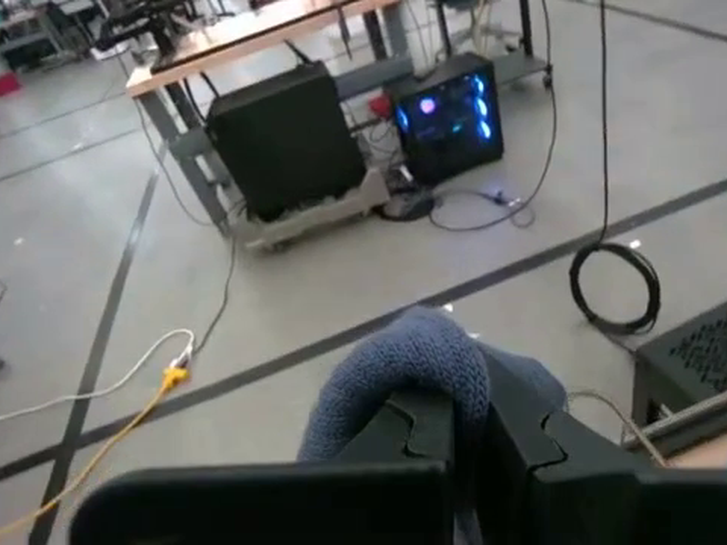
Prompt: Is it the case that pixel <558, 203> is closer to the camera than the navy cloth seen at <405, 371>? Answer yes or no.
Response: no

